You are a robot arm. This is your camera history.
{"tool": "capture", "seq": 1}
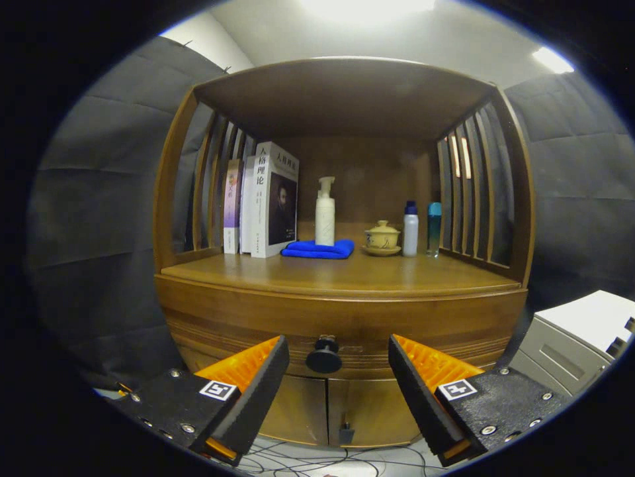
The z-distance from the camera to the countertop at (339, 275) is 29.9cm.
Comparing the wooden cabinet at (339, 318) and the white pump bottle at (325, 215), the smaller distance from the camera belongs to the wooden cabinet.
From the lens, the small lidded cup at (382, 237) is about 45.0cm away.
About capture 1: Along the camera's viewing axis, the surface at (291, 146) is 59.4cm out.
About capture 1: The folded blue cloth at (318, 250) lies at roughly 43.6cm from the camera.
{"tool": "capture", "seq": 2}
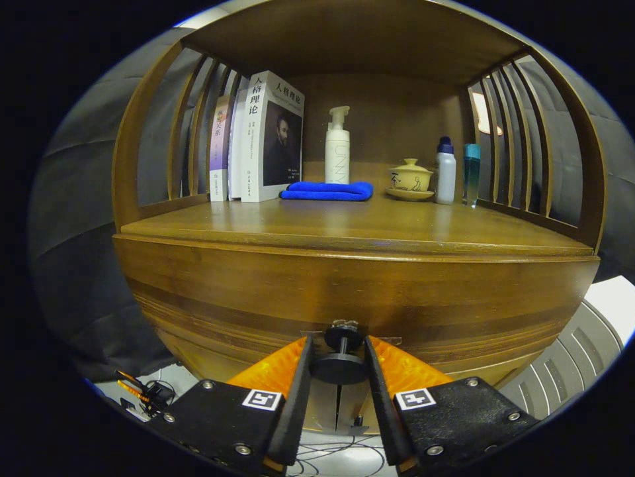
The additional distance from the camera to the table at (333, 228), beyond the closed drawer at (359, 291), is 2.3cm.
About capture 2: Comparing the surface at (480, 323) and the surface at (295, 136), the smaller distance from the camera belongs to the surface at (480, 323).
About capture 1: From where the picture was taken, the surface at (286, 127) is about 51.6cm away.
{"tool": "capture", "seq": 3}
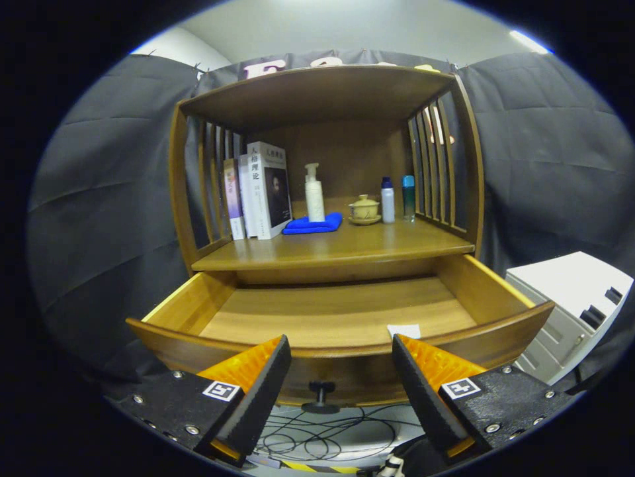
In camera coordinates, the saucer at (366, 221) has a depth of 55.0cm.
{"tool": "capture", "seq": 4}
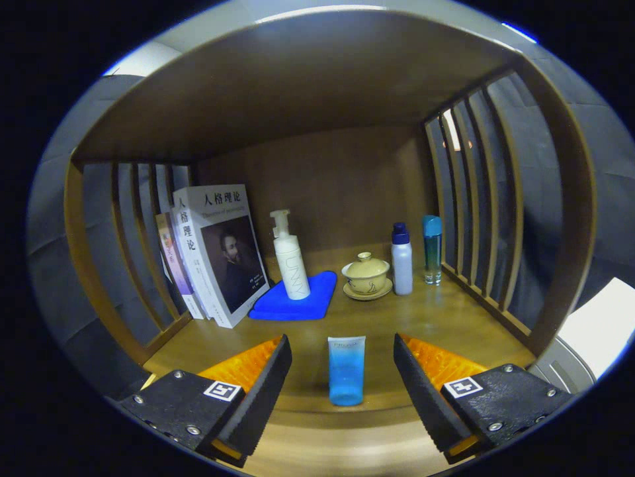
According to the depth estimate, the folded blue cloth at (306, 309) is 33.1cm from the camera.
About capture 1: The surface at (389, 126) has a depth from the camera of 47.1cm.
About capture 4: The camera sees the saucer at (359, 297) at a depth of 35.1cm.
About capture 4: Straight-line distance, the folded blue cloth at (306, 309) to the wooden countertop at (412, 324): 16.6cm.
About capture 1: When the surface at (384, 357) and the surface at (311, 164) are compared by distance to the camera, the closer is the surface at (384, 357).
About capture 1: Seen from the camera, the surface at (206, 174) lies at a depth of 39.1cm.
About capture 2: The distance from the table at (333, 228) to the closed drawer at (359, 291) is 5.1cm.
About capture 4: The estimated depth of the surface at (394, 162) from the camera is 41.1cm.
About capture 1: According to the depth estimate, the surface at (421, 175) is 54.4cm from the camera.
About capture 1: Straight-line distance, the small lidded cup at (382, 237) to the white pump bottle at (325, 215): 13.8cm.
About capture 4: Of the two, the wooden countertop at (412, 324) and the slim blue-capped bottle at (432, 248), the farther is the slim blue-capped bottle.
